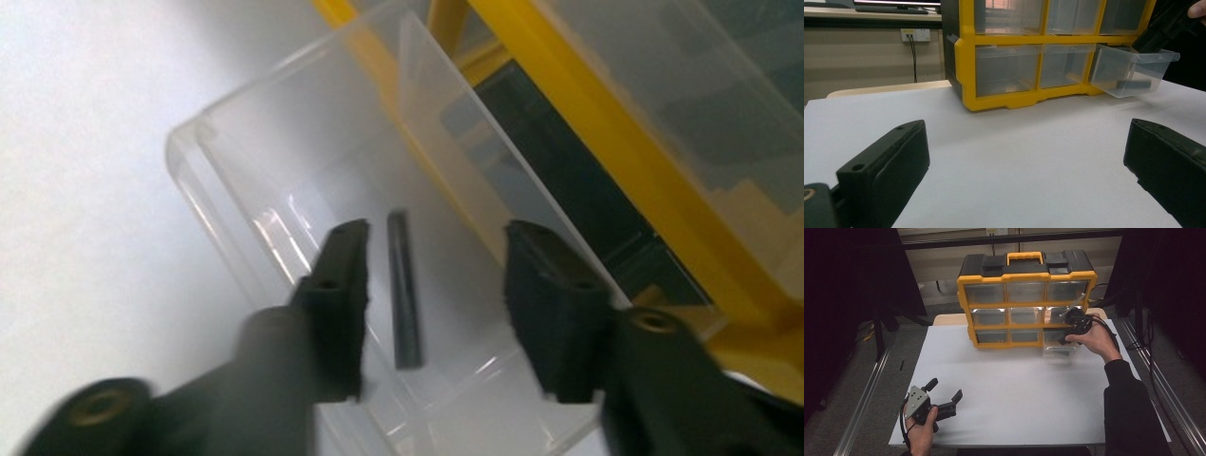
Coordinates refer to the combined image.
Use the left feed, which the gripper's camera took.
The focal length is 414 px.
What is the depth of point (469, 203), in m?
0.199
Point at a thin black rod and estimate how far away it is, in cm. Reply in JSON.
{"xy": [405, 293], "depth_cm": 18.6}
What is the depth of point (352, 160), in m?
0.209
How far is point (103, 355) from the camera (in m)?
0.189
